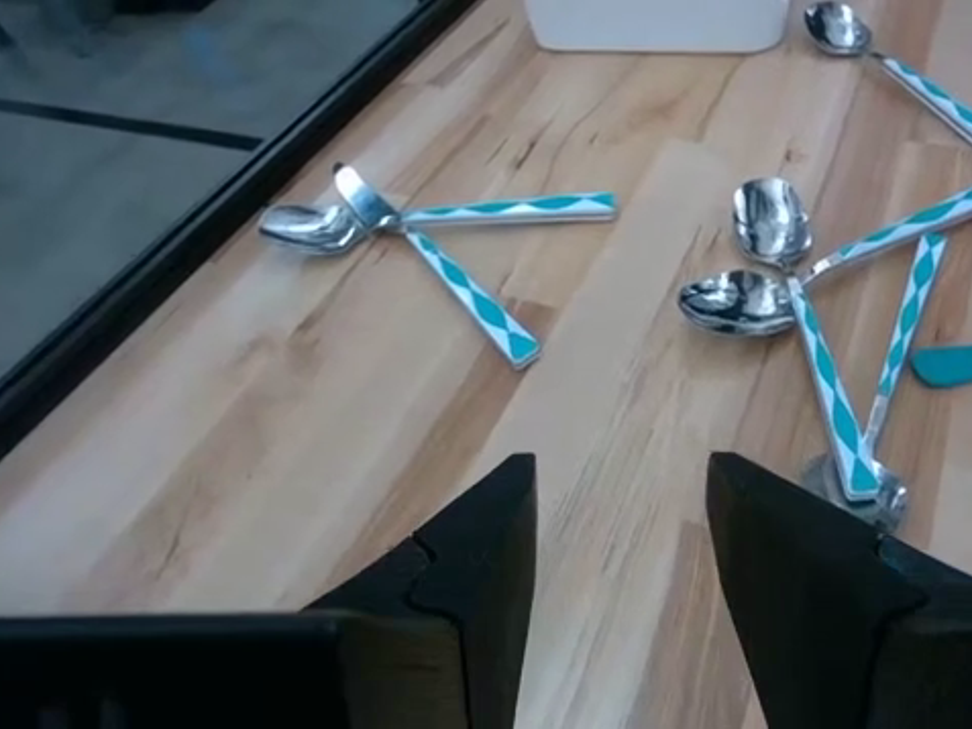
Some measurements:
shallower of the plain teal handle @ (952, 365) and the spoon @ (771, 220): plain teal handle
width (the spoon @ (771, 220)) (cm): 3.5
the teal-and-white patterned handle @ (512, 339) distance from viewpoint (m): 0.309
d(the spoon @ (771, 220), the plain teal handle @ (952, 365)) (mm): 105
